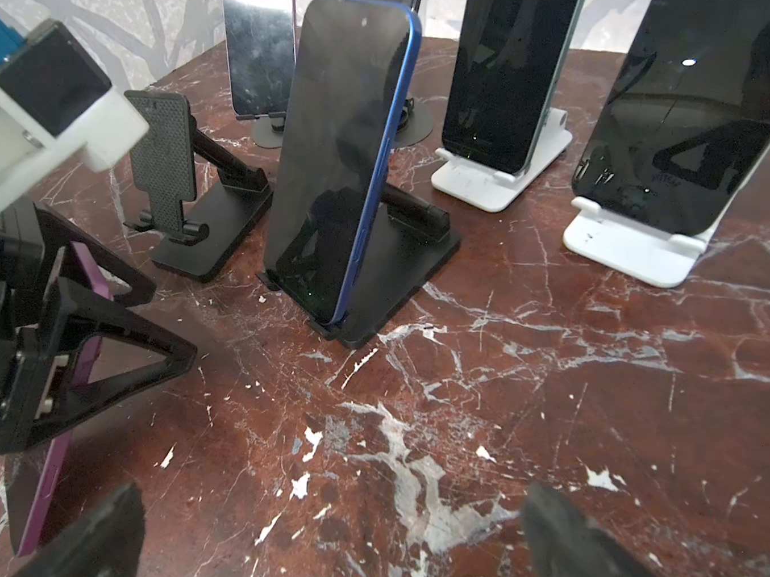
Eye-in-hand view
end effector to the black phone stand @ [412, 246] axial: 0.20 m.
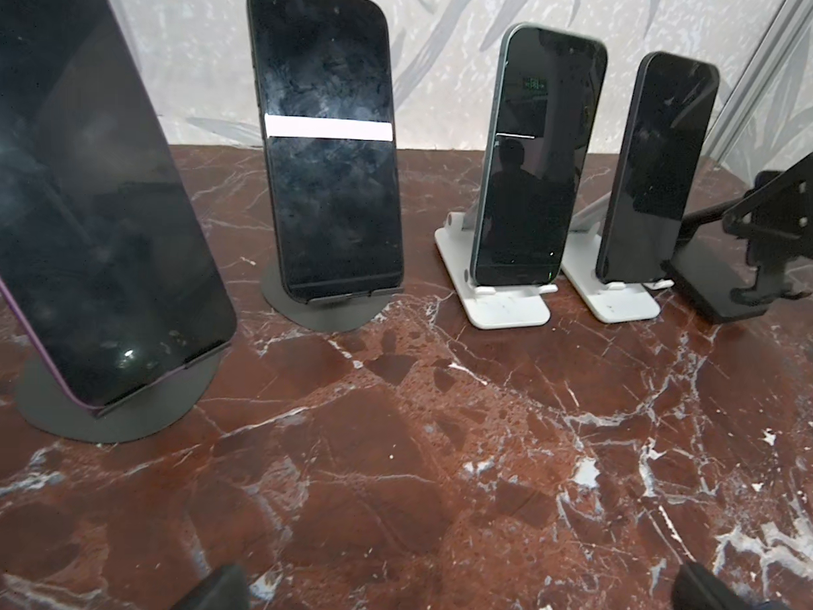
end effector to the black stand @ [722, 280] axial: 0.34 m.
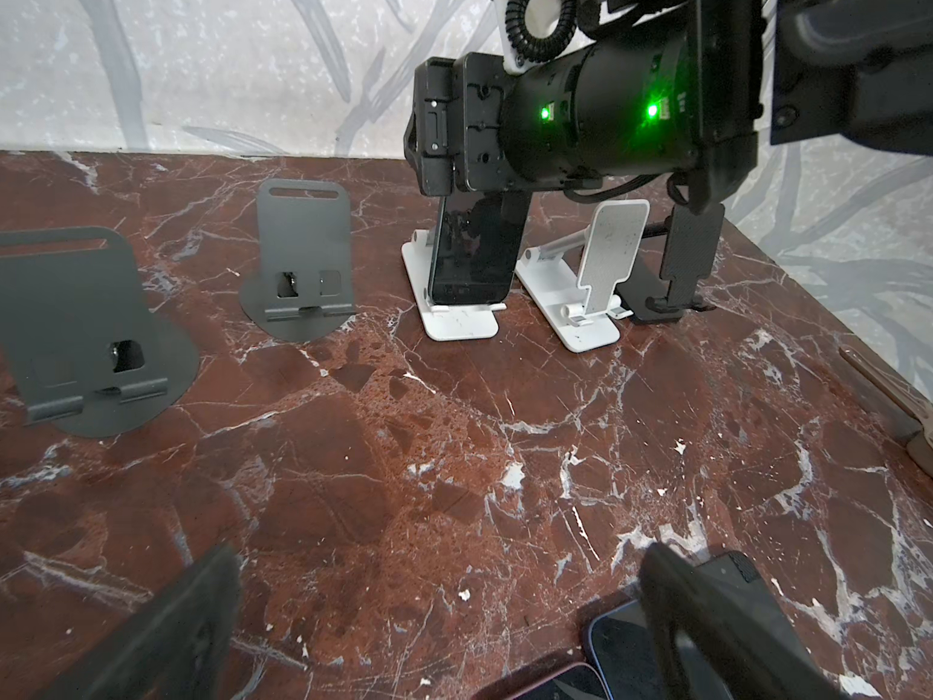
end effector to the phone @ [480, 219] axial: 0.23 m.
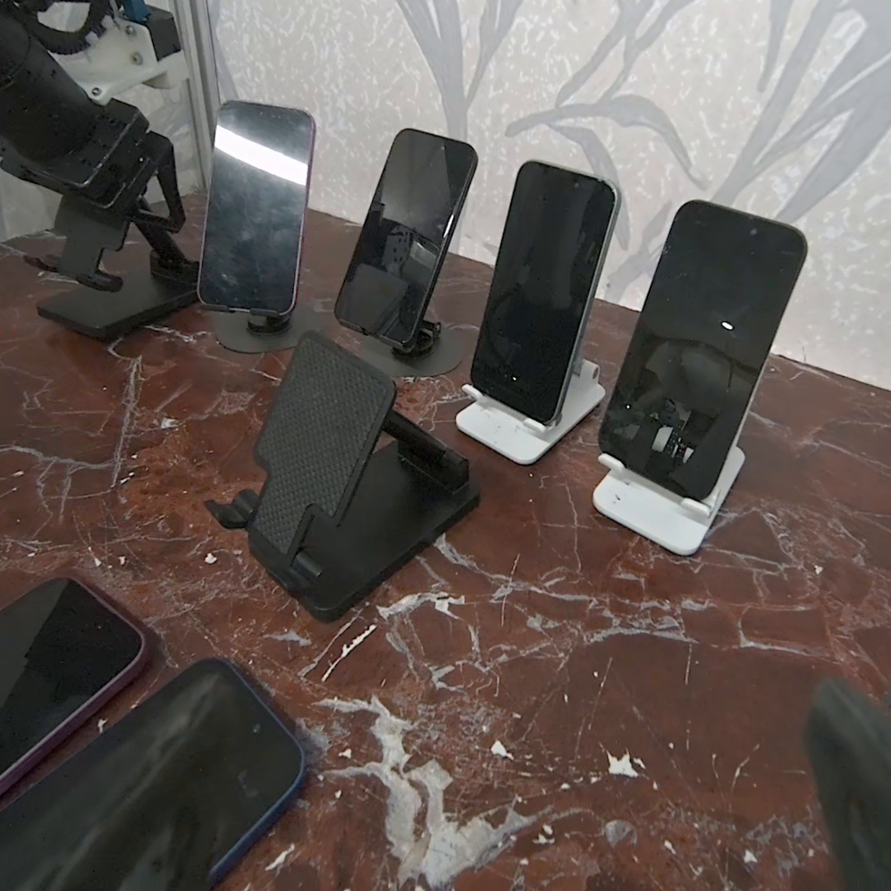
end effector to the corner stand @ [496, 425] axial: 0.29 m.
